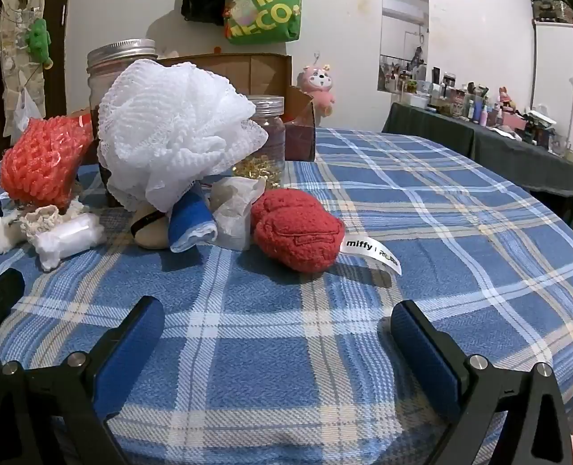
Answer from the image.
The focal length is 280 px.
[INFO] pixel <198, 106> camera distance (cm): 11.3
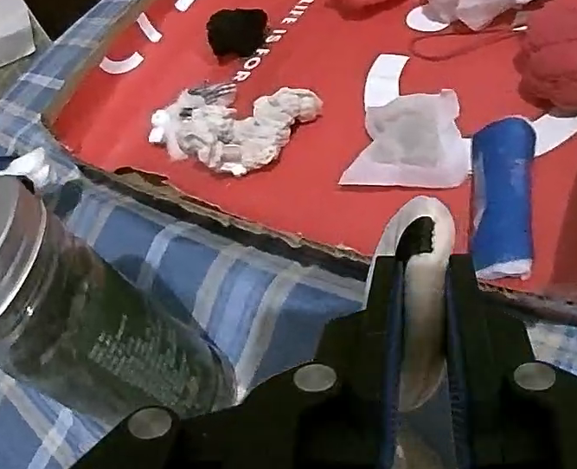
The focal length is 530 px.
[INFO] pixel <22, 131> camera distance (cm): 49.8
